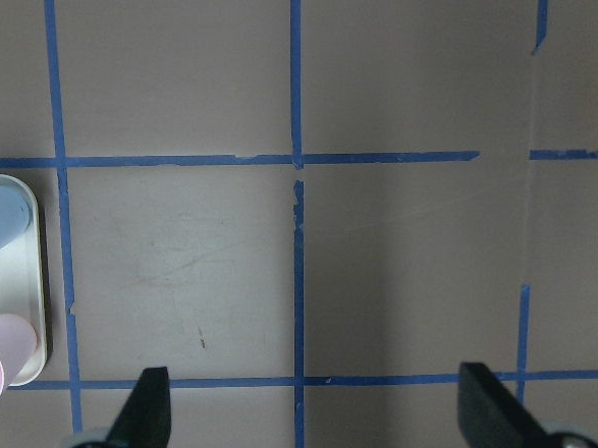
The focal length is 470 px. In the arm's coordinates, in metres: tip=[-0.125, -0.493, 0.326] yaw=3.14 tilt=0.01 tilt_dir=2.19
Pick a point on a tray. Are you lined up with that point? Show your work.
Tray: at (3, 284)
Spot straight below the gripper: (284, 223)
Offset right in the image ~ -0.294 m
Offset up in the image ~ -0.060 m
Image right, in the arm's axes = (cos(yaw), sin(yaw)) = (cos(3.14), sin(3.14)) = (-1.000, 0.002)
Image up, in the arm's axes = (-sin(yaw), cos(yaw)) = (-0.002, -1.000)
Move = offset right * image right + offset up * image up = -0.294 * (-1.000, 0.002) + (-0.060) * (-0.002, -1.000) = (0.294, 0.059) m
New position = tip + move = (-0.125, -0.493) + (0.294, 0.059) = (0.169, -0.434) m
Distance to move = sqrt(0.294**2 + 0.059**2) = 0.300 m
Lined up (within 0.02 m)? 0.300 >= 0.02, so no
